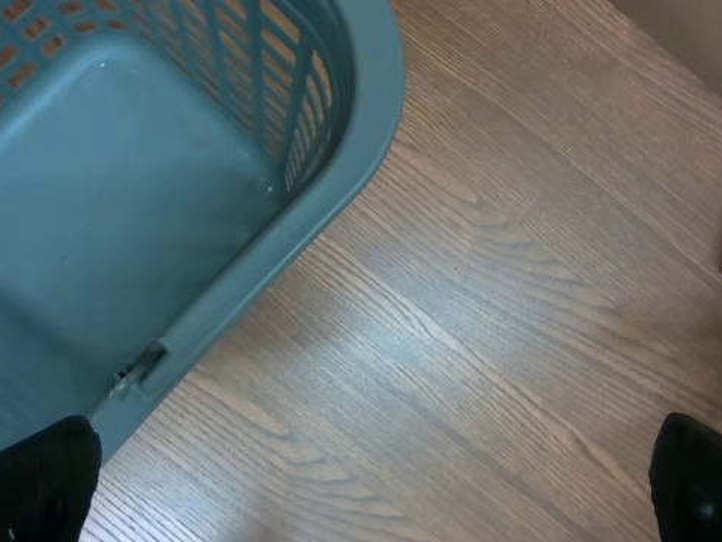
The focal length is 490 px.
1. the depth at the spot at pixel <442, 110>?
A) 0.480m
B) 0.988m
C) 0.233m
A)
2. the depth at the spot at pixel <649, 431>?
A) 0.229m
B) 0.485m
B)
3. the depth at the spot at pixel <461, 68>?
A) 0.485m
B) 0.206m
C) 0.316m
A)
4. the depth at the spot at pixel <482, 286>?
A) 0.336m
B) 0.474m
B)
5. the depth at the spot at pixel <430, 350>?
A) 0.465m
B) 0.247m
A)
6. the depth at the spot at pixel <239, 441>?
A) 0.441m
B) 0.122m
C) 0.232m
A)
